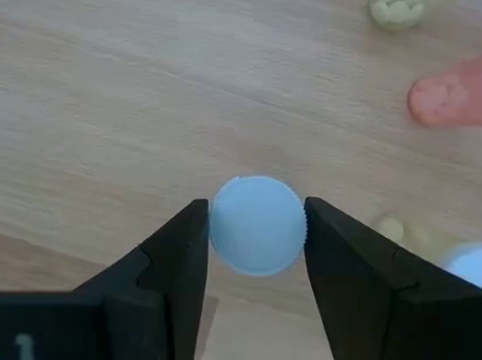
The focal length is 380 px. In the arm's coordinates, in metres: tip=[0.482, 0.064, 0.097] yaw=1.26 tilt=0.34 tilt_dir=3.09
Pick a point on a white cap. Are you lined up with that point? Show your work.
White cap: pixel (258, 219)
Where the gripper would land: (254, 214)
Offset right in the image: about 0.002 m
Offset up in the image: about 0.002 m
Image right, in the arm's axes = (cos(yaw), sin(yaw)) = (cos(1.26), sin(1.26)) = (0.306, 0.952)
Image up, in the arm's axes = (-sin(yaw), cos(yaw)) = (-0.952, 0.306)
Move = offset right * image right + offset up * image up = 0.002 * (0.306, 0.952) + 0.002 * (-0.952, 0.306) = (-0.001, 0.003) m
New position = tip + move = (0.482, 0.064) + (-0.001, 0.003) = (0.481, 0.067) m
Length of the move = sqrt((-0.001)^2 + 0.003^2) = 0.003 m
Lined up (within 0.02 m)? 0.003 < 0.02, so yes
